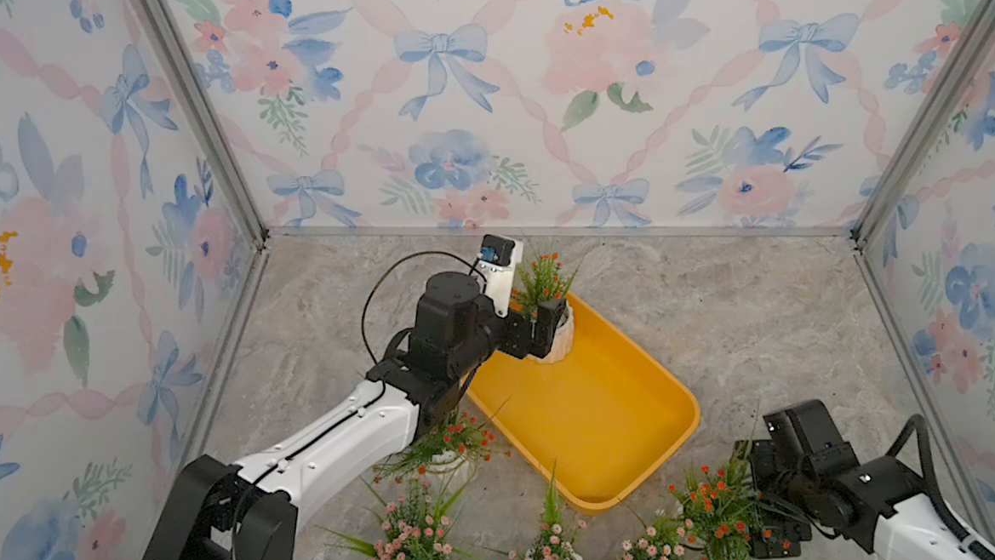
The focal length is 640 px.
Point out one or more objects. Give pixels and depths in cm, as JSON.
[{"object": "red flower pot", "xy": [444, 460], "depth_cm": 87.5}]
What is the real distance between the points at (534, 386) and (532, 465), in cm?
18.1
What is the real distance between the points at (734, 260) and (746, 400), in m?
0.297
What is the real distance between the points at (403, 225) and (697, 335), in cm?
60.0
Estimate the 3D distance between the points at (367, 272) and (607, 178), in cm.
47.6
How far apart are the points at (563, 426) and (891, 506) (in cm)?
50.0
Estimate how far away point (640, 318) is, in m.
1.106
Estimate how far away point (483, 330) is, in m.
0.729
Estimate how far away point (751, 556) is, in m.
0.756
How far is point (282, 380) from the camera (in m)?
1.023
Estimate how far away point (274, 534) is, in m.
0.432
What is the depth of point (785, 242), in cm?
121.9
